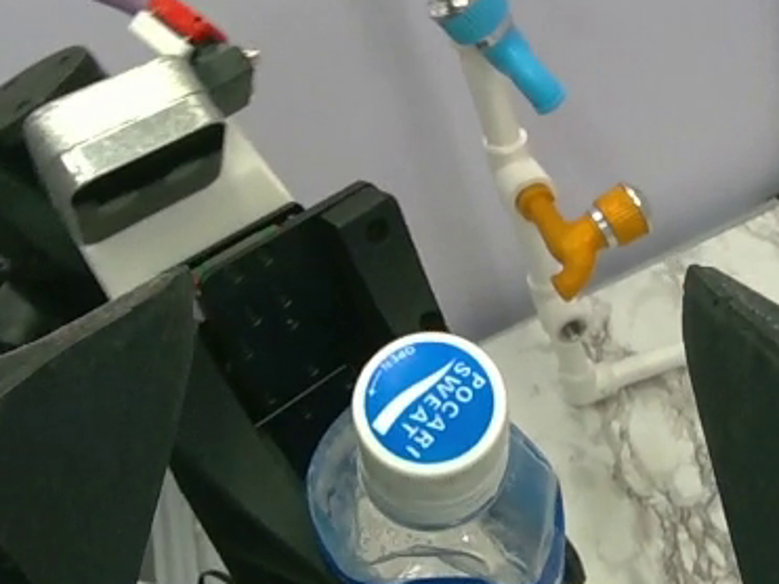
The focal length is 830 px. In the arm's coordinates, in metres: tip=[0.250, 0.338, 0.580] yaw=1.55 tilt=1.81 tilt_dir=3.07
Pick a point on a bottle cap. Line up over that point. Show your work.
Bottle cap: at (431, 400)
Spot straight below the gripper: (459, 354)
Offset right in the picture ≈ -0.006 m
Offset up in the picture ≈ -0.009 m
Picture right, in the arm's axes = (cos(yaw), sin(yaw)) = (cos(1.55), sin(1.55)) = (0.021, 1.000)
Picture up, in the arm's axes = (-sin(yaw), cos(yaw)) = (-1.000, 0.021)
Move = offset right × picture right + offset up × picture up = -0.006 × (0.021, 1.000) + (-0.009) × (-1.000, 0.021) = (0.009, -0.006) m
Target = tip + move = (0.250, 0.338) + (0.009, -0.006) = (0.259, 0.332) m
Distance to move = √(0.009² + (-0.006)²) = 0.011 m
Lined up before the move (within 0.02 m)? 0.011 < 0.02, so yes
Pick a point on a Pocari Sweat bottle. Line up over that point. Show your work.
Pocari Sweat bottle: at (435, 505)
Spot straight below the gripper: (459, 354)
Offset right in the picture ≈ -0.010 m
Offset up in the picture ≈ -0.019 m
Picture right, in the arm's axes = (cos(yaw), sin(yaw)) = (cos(1.55), sin(1.55)) = (0.021, 1.000)
Picture up, in the arm's axes = (-sin(yaw), cos(yaw)) = (-1.000, 0.021)
Move = offset right × picture right + offset up × picture up = -0.010 × (0.021, 1.000) + (-0.019) × (-1.000, 0.021) = (0.019, -0.010) m
Target = tip + move = (0.250, 0.338) + (0.019, -0.010) = (0.269, 0.328) m
Distance to move = √(0.019² + (-0.010)²) = 0.021 m
Lined up before the move (within 0.02 m)? 0.021 ≥ 0.02, so no
